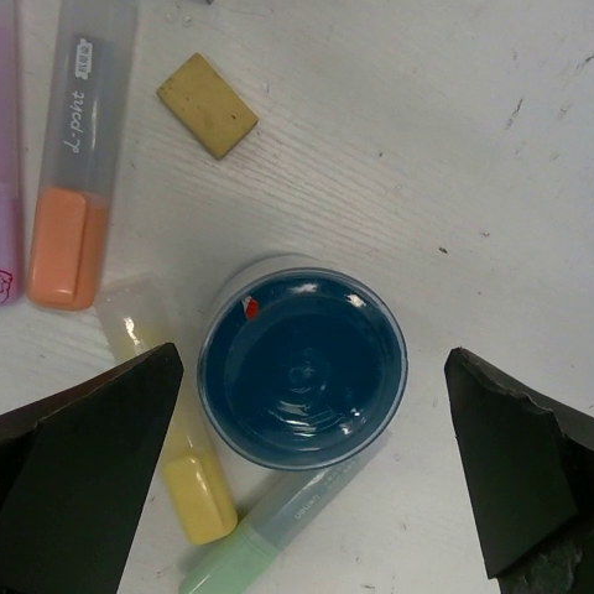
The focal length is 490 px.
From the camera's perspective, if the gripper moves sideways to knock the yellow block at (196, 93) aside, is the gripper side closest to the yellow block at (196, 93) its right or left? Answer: Left.
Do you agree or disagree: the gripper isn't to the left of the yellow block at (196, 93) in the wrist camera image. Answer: Agree.
